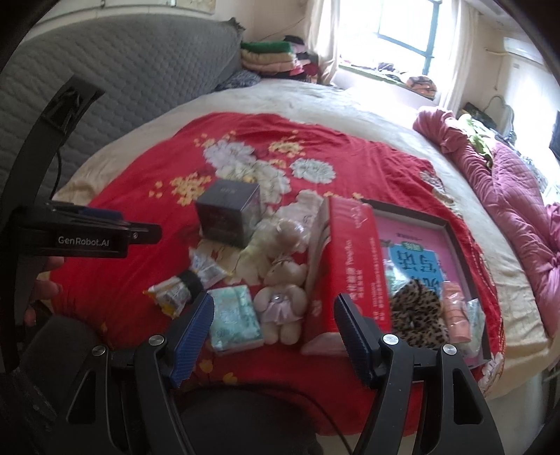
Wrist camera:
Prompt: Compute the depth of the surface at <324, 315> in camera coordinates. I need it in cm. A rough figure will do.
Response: approximately 17 cm

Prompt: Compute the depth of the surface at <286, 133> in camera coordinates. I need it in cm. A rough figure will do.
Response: approximately 58 cm

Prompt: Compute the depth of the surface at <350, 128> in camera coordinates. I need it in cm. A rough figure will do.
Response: approximately 72 cm

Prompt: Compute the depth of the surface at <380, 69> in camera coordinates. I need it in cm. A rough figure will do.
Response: approximately 209 cm

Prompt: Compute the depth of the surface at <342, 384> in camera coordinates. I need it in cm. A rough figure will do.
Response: approximately 19 cm

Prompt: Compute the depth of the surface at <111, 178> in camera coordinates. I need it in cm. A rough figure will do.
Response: approximately 41 cm

